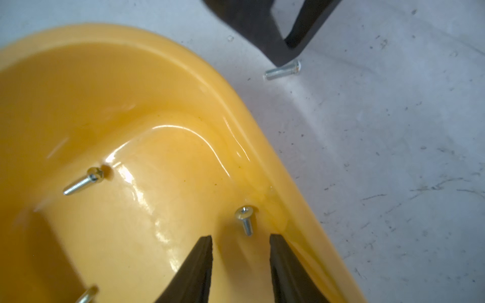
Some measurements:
the screw at pixel [95, 175] lateral position vs fingertips	left by 8.6 cm
the long bolt at pixel [292, 68] lateral position vs fingertips	right by 3.7 cm
Wrist-cam up/down from the gripper's centerline toward the long bolt at pixel [292, 68]	up
the screw at pixel [95, 175] forward distance from tips along the gripper's axis	2.0 cm
TCP to the long bolt at pixel [292, 68] along tool axis	7.1 cm
